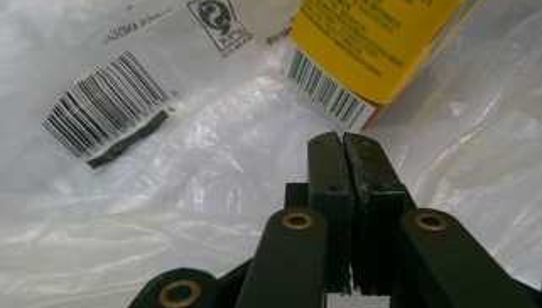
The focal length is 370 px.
1. Compared with the surface at x=43, y=200, is the surface at x=151, y=242 farther from the camera? (Y/N)
N.
2. is the surface at x=434, y=143 nearer to camera compared to the plastic bag at x=115, y=236
(Y/N)
N.
3. How far into the scene is the surface at x=112, y=131, counting from the camera?
12.9 cm.
4. Tell me whether the surface at x=78, y=61 is closer to the camera than the surface at x=340, y=258. (Y/N)
N.
5. camera to the surface at x=124, y=48 distance pls
13.1 cm.
6. What's the as-the-crow-flies distance from the surface at x=112, y=131 to the plastic bag at x=115, y=236?
4.0 cm.
